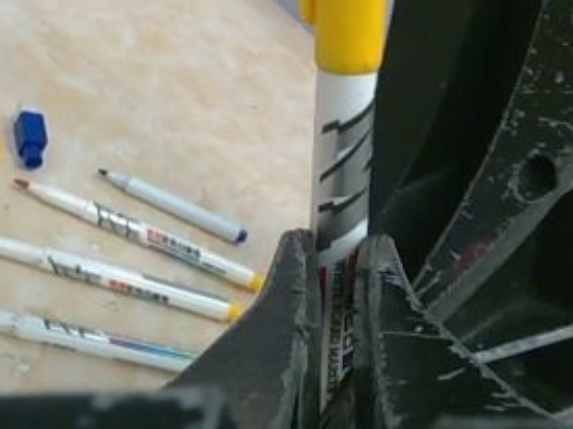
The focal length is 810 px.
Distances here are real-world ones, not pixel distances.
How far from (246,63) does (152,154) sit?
17.3 cm

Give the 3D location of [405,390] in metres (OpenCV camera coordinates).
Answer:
(0.011, 0.017, 0.079)

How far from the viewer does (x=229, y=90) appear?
0.583 m

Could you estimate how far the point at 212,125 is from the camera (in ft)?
1.767

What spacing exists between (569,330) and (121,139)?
34.7cm

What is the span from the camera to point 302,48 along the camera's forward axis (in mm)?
700

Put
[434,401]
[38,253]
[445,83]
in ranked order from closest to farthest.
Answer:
[434,401] < [445,83] < [38,253]

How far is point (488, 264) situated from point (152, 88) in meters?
0.407

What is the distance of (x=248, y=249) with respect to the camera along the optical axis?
46.4 cm

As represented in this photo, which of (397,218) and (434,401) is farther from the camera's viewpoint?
(397,218)

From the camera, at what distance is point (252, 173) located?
521 millimetres

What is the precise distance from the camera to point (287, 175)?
544 millimetres

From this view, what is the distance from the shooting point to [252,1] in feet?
2.363

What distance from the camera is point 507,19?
6.89 inches

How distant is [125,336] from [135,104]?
0.629ft

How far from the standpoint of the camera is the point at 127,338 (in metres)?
0.362

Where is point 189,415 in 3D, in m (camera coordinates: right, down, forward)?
(-0.004, 0.009, 0.036)

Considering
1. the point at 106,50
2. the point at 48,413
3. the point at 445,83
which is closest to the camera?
the point at 48,413

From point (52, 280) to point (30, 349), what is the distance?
4.1cm

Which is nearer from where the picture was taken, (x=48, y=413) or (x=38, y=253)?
(x=48, y=413)

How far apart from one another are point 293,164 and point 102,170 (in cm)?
15.4

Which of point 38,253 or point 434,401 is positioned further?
point 38,253

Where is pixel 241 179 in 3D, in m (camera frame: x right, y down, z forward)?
(-0.027, -0.023, 0.512)
